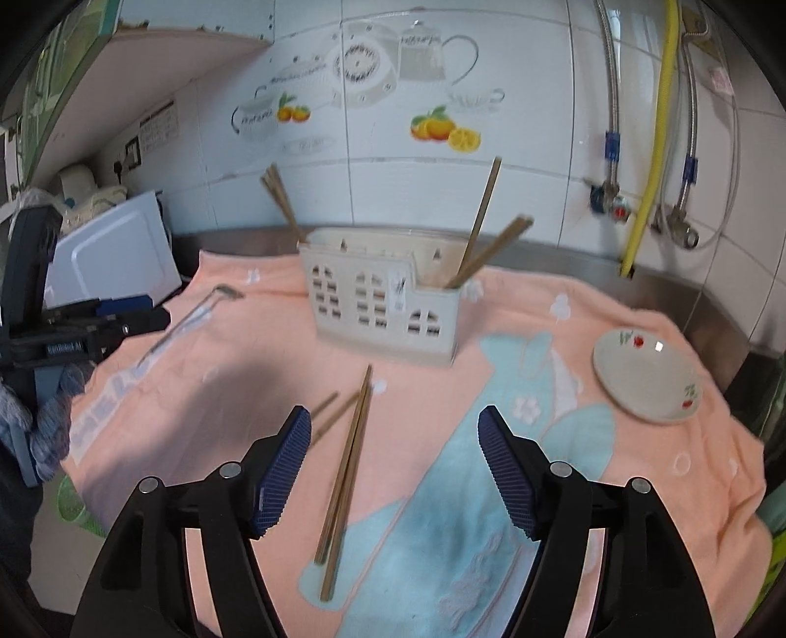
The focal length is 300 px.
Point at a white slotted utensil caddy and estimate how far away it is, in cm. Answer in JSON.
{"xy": [378, 295], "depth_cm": 33.2}
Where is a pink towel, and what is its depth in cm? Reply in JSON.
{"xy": [227, 382], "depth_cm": 35.3}
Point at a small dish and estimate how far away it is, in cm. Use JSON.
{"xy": [634, 359], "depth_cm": 33.6}
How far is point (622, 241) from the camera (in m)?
0.35
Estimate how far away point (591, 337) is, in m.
0.39
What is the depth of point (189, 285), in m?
0.57
